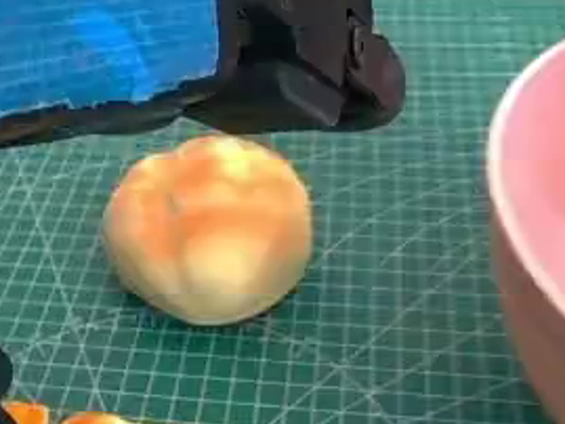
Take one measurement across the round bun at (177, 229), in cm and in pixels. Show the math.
Real size ~ 7.8 cm
Opposite edges: (103, 229), (311, 229)
Size in the image = 311 - 103 = 208 px
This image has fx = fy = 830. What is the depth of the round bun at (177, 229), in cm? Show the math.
Distance = focal length * real size / size in the image = 830 * 7.8 / 208 = 31.1 cm
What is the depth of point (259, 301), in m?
0.300
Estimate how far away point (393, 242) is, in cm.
33.8
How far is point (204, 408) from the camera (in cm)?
28.4
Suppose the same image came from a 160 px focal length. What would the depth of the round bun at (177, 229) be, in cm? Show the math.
Distance = focal length * real size / size in the image = 160 * 7.8 / 208 = 6.0 cm
